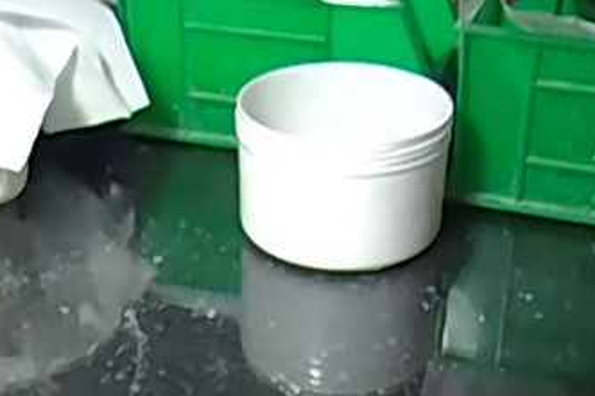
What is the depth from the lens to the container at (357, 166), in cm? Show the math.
Edges: (238, 166), (446, 166)
Actual span across the view ≈ 9.4 cm
Apparent span = 446 − 238 = 208 px
Focal length ≈ 1030 px
Distance = focal length × actual span / apparent span = 1030 × 9.4 / 208 = 46.5 cm
